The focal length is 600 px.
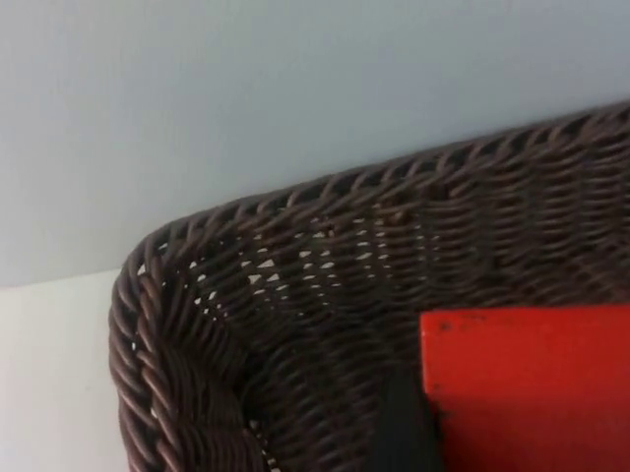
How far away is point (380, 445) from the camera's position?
0.276ft

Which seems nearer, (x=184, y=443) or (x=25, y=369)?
(x=184, y=443)

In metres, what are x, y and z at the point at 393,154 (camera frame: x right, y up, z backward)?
(0.031, 0.038, -0.248)

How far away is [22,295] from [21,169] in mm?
85

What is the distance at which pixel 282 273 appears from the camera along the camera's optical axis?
0.232m

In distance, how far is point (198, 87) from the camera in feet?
0.649

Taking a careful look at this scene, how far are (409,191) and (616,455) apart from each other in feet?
0.455

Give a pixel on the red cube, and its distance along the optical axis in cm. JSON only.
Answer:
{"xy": [531, 392], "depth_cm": 9.8}

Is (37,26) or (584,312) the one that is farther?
(37,26)

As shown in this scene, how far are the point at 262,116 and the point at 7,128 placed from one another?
83 millimetres

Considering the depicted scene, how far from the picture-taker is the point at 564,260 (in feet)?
0.883

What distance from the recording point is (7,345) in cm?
26.3

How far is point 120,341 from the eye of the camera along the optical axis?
0.189 m

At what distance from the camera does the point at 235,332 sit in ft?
0.770

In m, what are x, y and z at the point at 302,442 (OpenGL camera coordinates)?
(-0.006, -0.073, -0.227)

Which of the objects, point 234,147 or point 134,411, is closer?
point 134,411

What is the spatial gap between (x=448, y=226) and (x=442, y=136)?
3.9cm

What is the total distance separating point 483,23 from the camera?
7.95 inches
